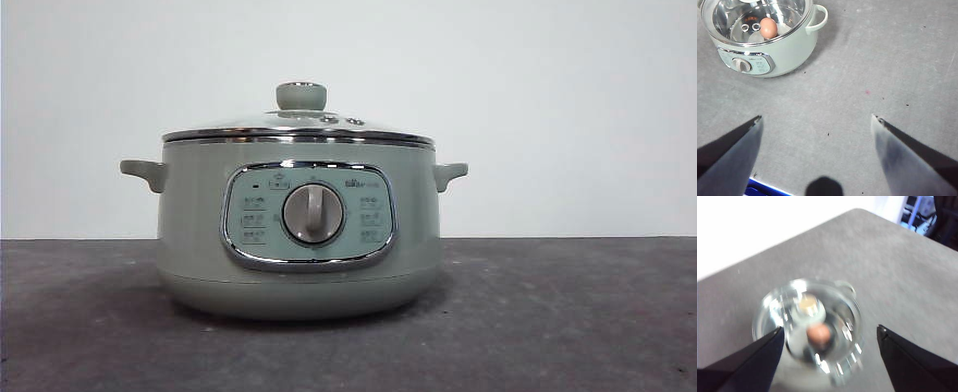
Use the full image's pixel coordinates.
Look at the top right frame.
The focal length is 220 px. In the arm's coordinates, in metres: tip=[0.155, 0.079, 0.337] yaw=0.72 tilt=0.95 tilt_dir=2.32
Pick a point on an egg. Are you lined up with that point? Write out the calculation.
Egg: at (769, 27)
Going straight down, the gripper lands at: (825, 189)
Error right in the picture ≈ -0.127 m
Error up in the picture ≈ 0.323 m
Picture right, in the arm's axes = (cos(yaw), sin(yaw)) = (cos(0.72), sin(0.72)) = (0.752, 0.659)
Picture up, in the arm's axes = (-sin(yaw), cos(yaw)) = (-0.659, 0.752)
Move = error right · picture right + error up · picture up = -0.127 · (0.752, 0.659) + 0.323 · (-0.659, 0.752) = (-0.308, 0.159) m
Goal = tip + move = (0.155, 0.079) + (-0.308, 0.159) = (-0.153, 0.238) m
Distance to move = √((-0.308)² + 0.159²) = 0.347 m
Lined up (within 0.02 m)? 0.347 ≥ 0.02, so no
